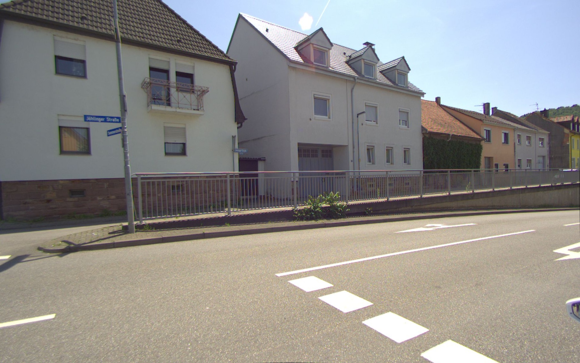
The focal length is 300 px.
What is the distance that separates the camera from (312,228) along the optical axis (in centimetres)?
919

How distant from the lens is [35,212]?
10.7 metres

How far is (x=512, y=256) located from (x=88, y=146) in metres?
14.0

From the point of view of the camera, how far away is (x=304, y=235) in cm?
804

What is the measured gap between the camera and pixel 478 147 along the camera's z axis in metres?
31.2

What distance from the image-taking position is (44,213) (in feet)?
35.7

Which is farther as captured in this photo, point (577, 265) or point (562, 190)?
point (562, 190)

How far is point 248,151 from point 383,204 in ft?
34.9

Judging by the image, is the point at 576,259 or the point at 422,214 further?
the point at 422,214

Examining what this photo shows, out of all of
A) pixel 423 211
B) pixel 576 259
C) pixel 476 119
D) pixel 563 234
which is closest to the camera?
pixel 576 259

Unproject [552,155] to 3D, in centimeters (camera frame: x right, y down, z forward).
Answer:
(4529, -475, 5171)

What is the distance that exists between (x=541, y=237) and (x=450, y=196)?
7.64 meters

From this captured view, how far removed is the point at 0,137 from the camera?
1018cm

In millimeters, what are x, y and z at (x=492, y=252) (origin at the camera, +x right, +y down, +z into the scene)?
(4365, 1435, 6471)

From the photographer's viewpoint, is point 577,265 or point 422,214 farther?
point 422,214

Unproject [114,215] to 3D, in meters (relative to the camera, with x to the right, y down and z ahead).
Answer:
(-6.94, 1.18, 11.62)

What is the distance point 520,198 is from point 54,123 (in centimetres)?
2716

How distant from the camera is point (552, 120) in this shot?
172 feet

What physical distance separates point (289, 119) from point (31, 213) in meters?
12.3

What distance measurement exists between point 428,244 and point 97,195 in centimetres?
1202

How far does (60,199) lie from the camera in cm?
1117

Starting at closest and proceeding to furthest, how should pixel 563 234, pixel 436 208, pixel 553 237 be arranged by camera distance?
pixel 553 237 < pixel 563 234 < pixel 436 208

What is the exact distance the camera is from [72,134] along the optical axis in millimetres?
11786
